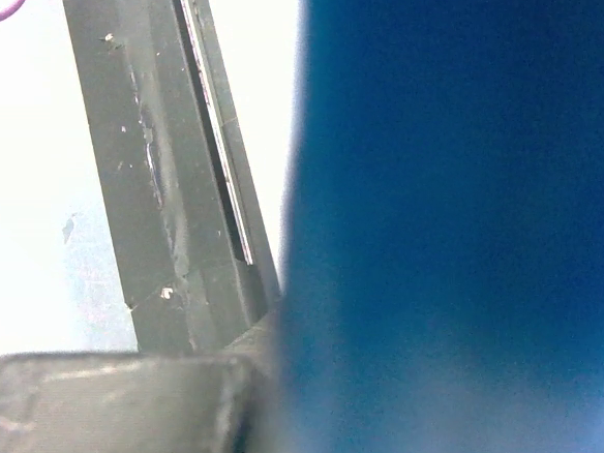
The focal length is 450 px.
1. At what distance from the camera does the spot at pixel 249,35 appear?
That's 34.4 cm.
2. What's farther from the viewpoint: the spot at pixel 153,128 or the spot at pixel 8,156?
The spot at pixel 8,156 is deeper.
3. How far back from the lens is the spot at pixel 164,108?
I'd say 39.0 cm.
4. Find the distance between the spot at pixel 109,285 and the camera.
The depth is 43.0 cm.
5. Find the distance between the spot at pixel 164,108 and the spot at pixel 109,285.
Looks like 17.3 cm.
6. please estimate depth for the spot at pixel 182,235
Depth: 38.0 cm.
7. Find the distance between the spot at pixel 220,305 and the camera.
35.8 cm from the camera.
